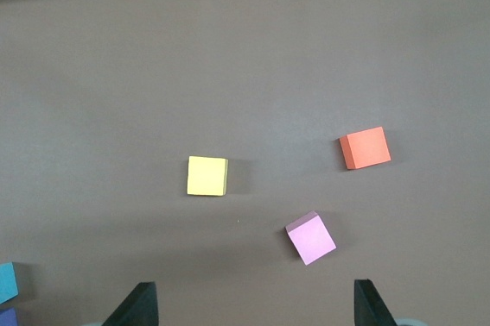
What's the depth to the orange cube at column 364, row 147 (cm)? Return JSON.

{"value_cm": 55.5}

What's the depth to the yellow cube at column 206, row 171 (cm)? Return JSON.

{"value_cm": 54.5}

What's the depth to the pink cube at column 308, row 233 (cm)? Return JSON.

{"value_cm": 55.0}

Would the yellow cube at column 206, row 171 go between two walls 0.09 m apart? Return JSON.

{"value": true}

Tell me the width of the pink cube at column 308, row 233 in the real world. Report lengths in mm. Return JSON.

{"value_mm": 60}

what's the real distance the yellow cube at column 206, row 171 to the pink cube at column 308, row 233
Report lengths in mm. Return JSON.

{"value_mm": 195}

